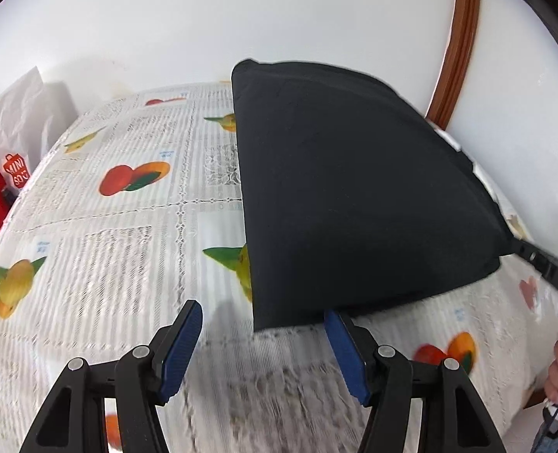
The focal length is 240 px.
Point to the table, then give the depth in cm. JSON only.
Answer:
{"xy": [119, 222], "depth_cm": 17.4}

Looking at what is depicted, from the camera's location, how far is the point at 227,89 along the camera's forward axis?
42.2cm

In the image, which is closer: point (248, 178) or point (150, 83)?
point (248, 178)

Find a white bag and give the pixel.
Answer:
(21, 109)

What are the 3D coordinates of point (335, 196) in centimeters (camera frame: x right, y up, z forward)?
(3.3, 1.8, 13.8)

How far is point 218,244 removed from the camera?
174 mm

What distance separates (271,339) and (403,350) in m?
0.094

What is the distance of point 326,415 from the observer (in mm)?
103

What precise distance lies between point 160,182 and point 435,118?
0.777 meters

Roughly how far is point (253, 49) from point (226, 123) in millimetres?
263

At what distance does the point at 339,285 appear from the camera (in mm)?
111

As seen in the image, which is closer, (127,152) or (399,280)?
(399,280)

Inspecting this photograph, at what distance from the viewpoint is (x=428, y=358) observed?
0.130m

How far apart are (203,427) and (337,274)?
0.111 m

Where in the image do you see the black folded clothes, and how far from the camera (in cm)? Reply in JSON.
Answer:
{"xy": [344, 191], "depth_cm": 14.1}

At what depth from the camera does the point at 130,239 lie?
16.4cm

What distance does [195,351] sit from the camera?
0.390 ft

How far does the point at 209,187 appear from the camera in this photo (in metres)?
0.214

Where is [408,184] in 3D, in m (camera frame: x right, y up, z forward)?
(0.095, 0.032, 0.155)
